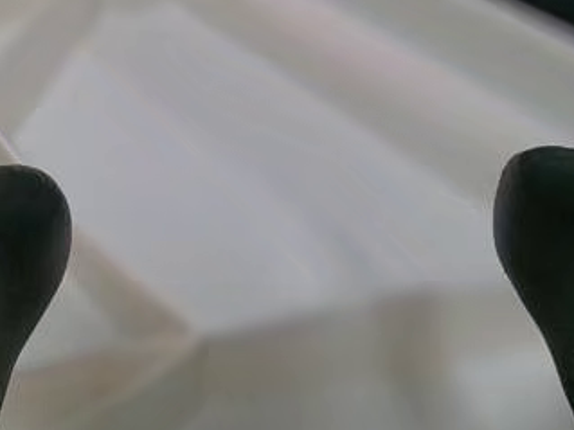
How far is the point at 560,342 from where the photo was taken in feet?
0.31

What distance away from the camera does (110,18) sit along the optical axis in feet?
0.96

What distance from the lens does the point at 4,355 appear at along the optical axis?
0.09 m

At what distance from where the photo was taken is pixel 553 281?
0.10 metres

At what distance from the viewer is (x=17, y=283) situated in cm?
8.5
